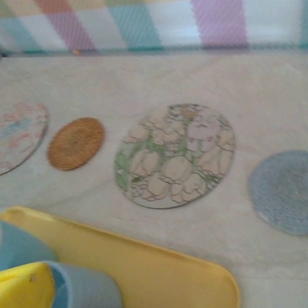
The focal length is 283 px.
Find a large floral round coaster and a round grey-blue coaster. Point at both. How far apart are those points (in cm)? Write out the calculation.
Large floral round coaster: pixel (174, 155), depth ≈ 40.4 cm
Round grey-blue coaster: pixel (299, 191), depth ≈ 32.3 cm
Offset in the image plane ≈ 15.3 cm
Depth offset = 40.4 − 32.3 = 8.1 cm
Total distance = √(offset in the image plane² + depth offset²) = √(15.3² + 8.1²) = 17.3 cm
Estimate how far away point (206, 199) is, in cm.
35.6
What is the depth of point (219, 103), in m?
0.43
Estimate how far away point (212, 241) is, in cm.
32.7
